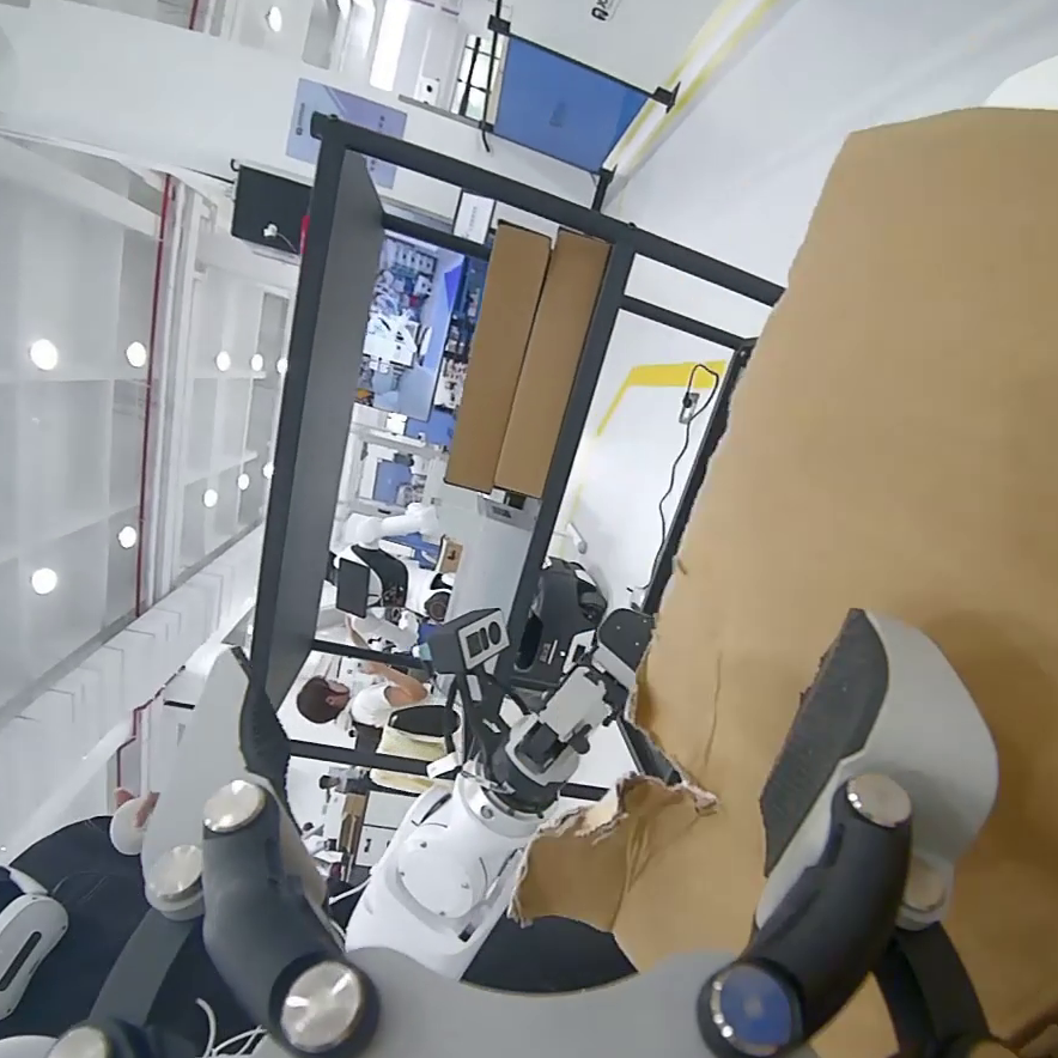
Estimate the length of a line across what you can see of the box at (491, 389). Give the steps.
True size ≈ 31.8 cm
Opposite edges: (471, 488), (525, 230)
Size in the image = √((525 − 471)² + (488 − 230)²) = 264 px
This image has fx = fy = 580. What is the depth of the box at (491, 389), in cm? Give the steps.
Distance from the camera = focal length × true size ÷ size in the image = 580 × 31.8 ÷ 264 = 69.9 cm
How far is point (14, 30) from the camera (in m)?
2.330
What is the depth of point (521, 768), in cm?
38.8
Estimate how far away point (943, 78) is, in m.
1.194
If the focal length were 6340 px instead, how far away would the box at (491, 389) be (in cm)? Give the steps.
Distance from the camera = focal length × true size ÷ size in the image = 6340 × 31.8 ÷ 264 = 763.7 cm
